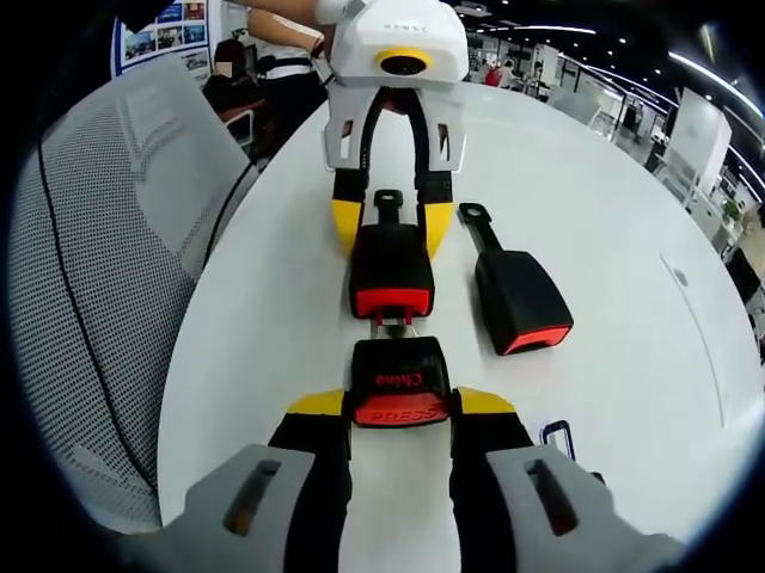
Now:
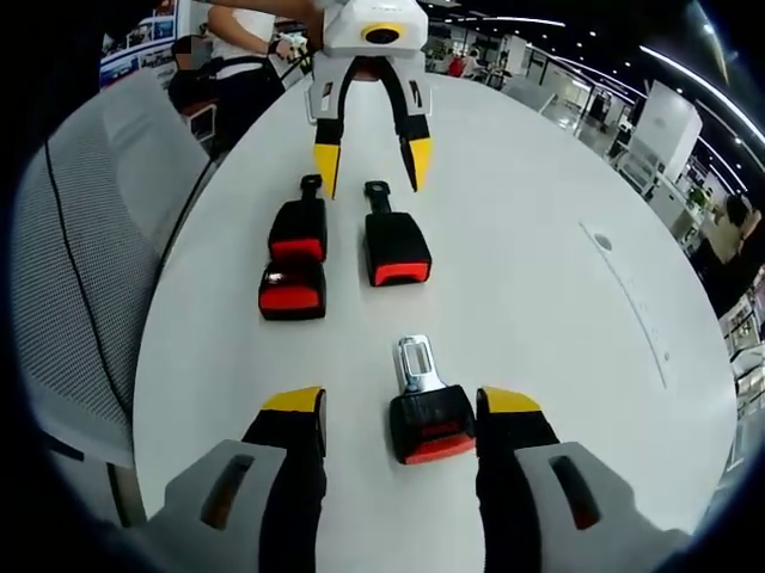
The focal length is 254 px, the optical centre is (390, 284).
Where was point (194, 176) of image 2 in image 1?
[230, 182]
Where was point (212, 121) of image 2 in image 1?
[249, 127]
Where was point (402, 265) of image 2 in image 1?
[544, 328]
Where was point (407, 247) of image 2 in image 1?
[546, 302]
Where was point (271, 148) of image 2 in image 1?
hidden
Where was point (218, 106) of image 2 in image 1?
[256, 112]
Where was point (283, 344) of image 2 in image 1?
[387, 437]
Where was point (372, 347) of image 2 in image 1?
hidden
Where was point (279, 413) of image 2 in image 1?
on the gripper
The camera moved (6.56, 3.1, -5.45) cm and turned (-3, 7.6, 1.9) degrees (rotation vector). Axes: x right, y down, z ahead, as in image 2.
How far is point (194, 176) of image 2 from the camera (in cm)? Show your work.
Same point in image 1: (230, 182)
Lens distortion: too large to triangulate
Depth by eye ≈ 28.8 cm
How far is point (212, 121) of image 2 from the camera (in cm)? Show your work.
Same point in image 1: (249, 127)
Lens distortion: too large to triangulate
Depth by eye ≈ 103.8 cm
